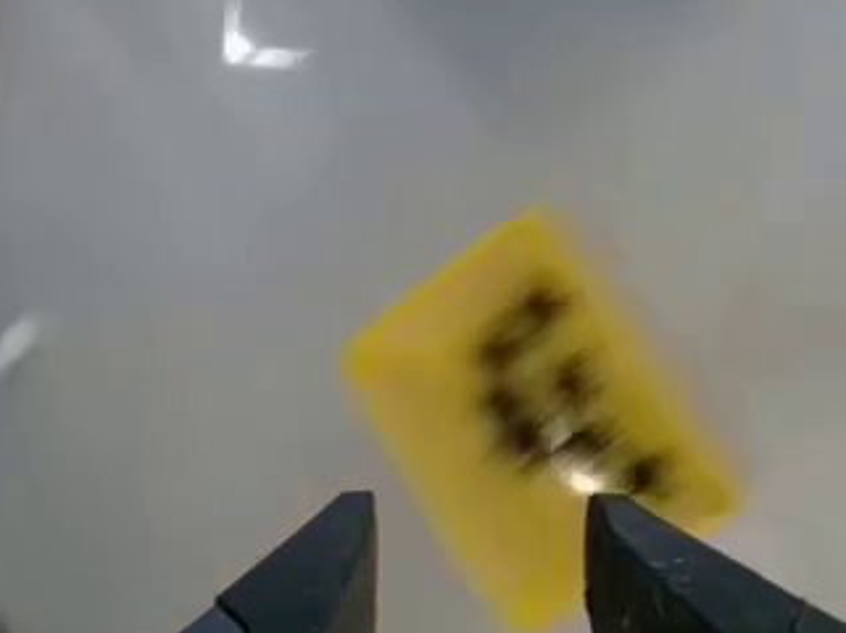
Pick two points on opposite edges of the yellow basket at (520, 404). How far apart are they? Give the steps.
Physical size ≈ 12.6 cm
Opposite edges: (425, 502), (647, 351)
Size in the image = √((647 − 425)² + (502 − 351)²) = 268 px
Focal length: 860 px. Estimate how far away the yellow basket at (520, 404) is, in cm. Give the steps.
Distance = focal length × physical size ÷ size in the image = 860 × 12.6 ÷ 268 = 40.4 cm
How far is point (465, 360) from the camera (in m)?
0.427
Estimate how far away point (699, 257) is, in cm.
39.6
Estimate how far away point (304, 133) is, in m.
0.457
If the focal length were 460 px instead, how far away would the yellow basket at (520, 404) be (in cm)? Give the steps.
Distance = focal length × physical size ÷ size in the image = 460 × 12.6 ÷ 268 = 21.6 cm
